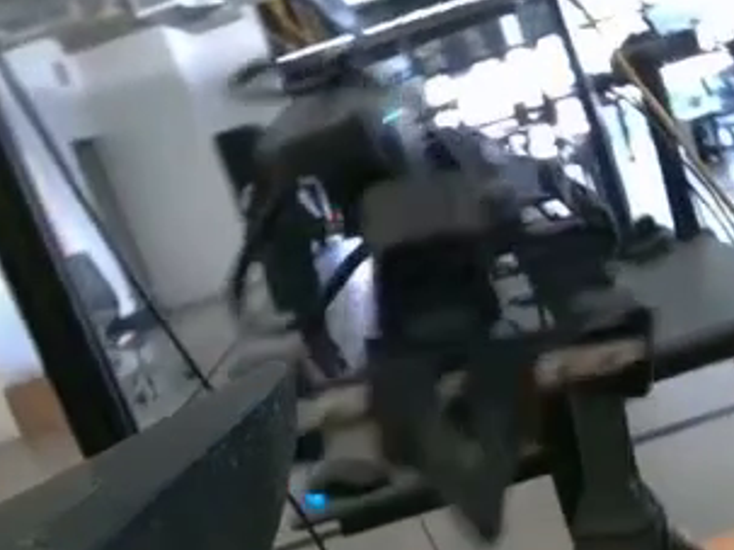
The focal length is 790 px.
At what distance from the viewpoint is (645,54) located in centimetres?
121.1

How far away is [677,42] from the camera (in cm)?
123.8

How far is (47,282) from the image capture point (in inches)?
23.90

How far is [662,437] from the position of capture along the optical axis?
263.6cm

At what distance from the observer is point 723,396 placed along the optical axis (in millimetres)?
2761

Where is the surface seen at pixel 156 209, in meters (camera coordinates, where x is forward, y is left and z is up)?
(5.367, 1.351, 0.432)

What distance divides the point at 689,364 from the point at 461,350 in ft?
2.528

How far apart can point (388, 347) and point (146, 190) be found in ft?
17.208

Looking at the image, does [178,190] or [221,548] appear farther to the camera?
[178,190]

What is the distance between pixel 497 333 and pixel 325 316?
2.89 inches

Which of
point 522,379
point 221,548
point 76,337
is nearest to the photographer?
point 221,548

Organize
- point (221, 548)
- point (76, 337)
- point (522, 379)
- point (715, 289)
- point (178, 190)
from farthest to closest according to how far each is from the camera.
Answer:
point (178, 190)
point (715, 289)
point (76, 337)
point (522, 379)
point (221, 548)

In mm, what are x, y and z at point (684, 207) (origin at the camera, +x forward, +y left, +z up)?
(1425, -603, 129)

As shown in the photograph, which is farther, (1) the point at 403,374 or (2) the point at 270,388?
(1) the point at 403,374

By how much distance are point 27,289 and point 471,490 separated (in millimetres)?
425

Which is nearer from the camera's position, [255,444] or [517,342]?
[255,444]

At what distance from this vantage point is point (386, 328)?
32.7 cm

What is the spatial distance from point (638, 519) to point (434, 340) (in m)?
0.385

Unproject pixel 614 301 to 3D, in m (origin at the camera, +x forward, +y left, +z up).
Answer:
(0.347, -0.113, -0.012)

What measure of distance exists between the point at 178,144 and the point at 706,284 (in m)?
4.582

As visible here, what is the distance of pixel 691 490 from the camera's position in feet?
7.472

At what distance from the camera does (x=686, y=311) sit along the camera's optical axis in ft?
3.500

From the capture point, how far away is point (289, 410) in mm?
107
